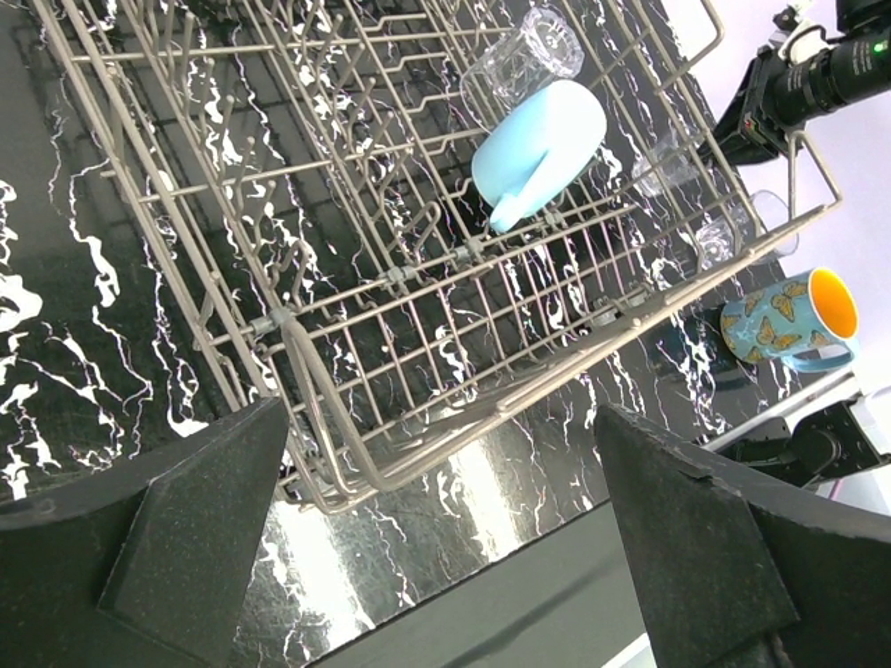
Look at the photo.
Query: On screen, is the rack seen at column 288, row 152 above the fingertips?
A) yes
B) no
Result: A
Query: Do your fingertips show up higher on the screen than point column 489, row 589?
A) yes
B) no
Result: A
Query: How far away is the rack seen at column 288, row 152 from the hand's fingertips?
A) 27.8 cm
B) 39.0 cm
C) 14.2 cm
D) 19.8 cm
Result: B
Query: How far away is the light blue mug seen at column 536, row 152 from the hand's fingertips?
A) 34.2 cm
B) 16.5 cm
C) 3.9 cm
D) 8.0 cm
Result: A
